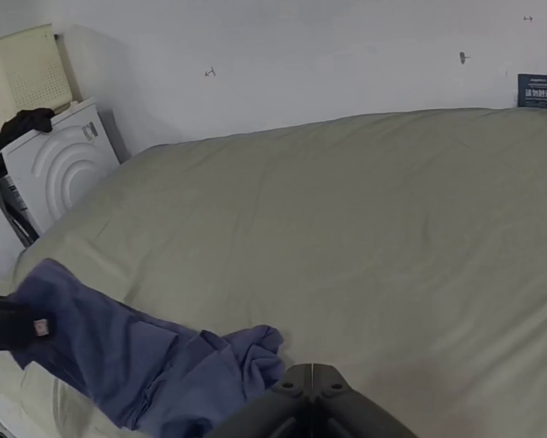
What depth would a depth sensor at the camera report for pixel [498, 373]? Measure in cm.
Around 23.9 centimeters.
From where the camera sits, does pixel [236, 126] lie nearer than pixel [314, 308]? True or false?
False.
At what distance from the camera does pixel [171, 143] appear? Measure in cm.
Around 145.5 centimeters.
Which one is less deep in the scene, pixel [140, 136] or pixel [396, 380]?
Pixel [396, 380].
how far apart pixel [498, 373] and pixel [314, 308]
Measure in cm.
Around 23.8 centimeters.
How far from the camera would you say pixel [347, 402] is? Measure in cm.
Around 7.3 centimeters.
